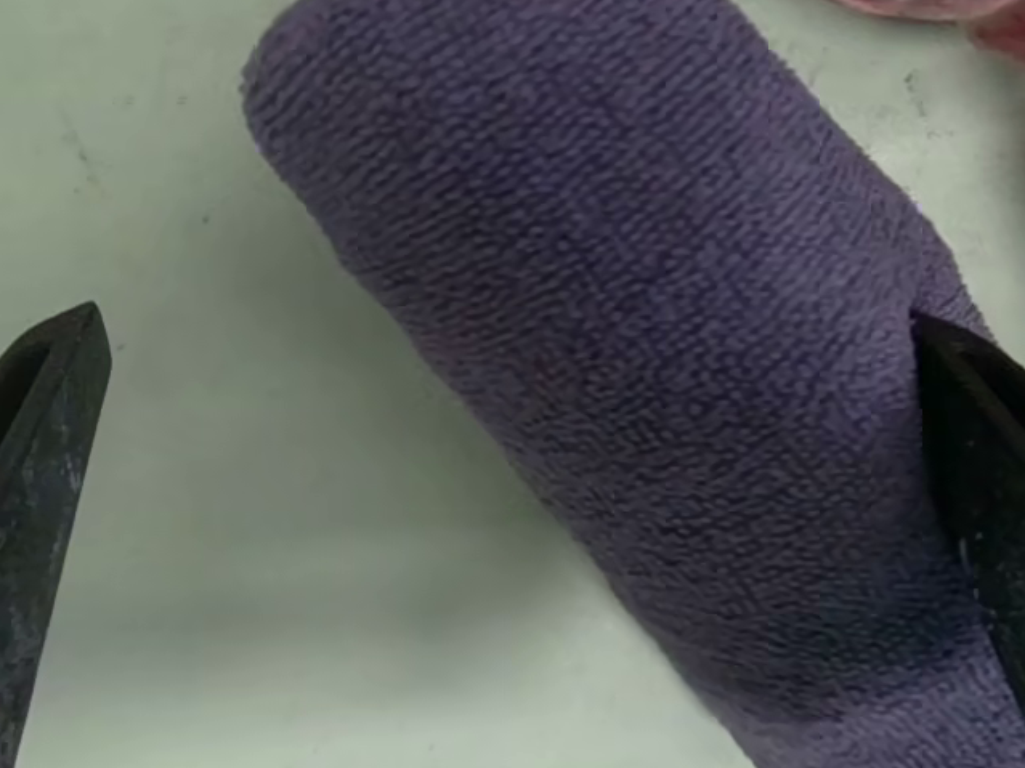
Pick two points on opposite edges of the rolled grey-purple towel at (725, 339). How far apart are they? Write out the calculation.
True size ≈ 5.0 cm
Opposite edges: (535, 496), (904, 194)
Size in pixels = √((904 - 535)² + (496 - 194)²) = 477 px
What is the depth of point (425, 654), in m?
0.156
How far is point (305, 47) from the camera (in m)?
0.098
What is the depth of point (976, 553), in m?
0.101
